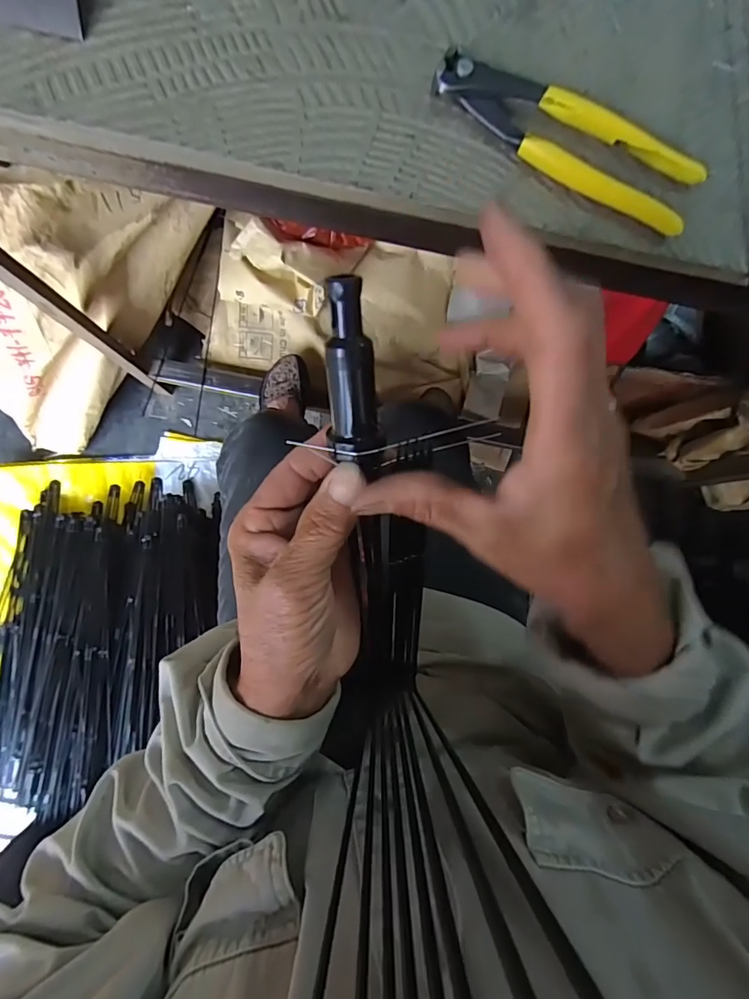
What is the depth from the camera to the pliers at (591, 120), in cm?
28.3
